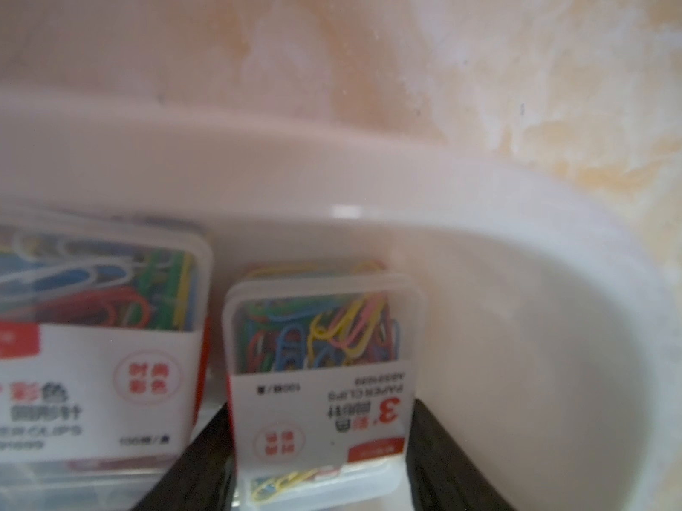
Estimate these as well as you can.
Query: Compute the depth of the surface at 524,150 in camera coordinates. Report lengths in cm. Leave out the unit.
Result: 10
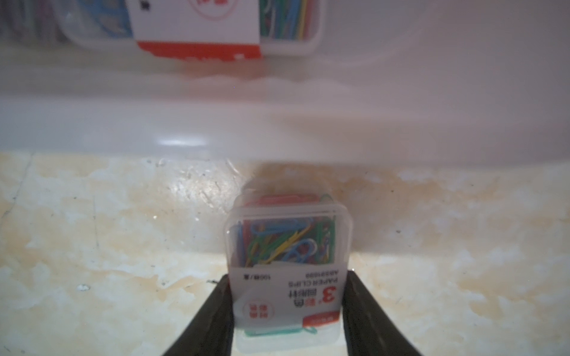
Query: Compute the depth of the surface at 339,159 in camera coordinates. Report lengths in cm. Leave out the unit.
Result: 10
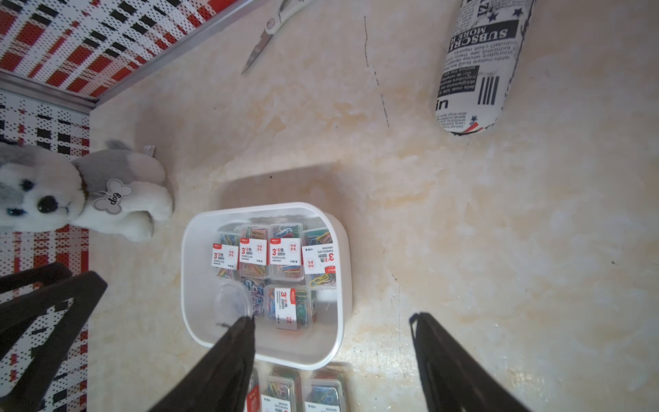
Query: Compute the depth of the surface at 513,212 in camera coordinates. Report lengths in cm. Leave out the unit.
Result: 23
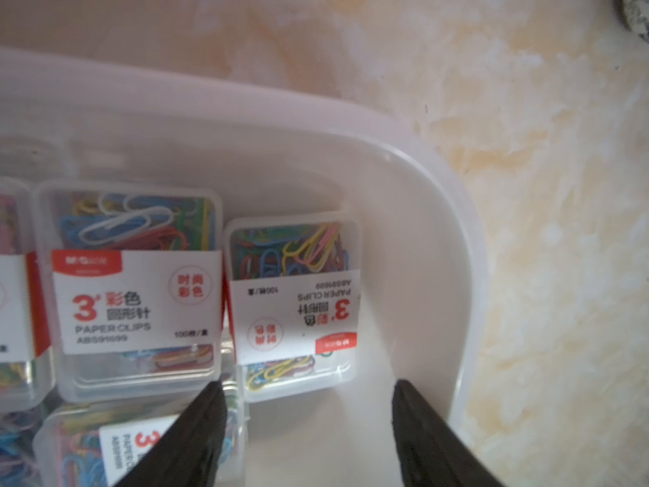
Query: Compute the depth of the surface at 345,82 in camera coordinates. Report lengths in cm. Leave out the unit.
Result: 11
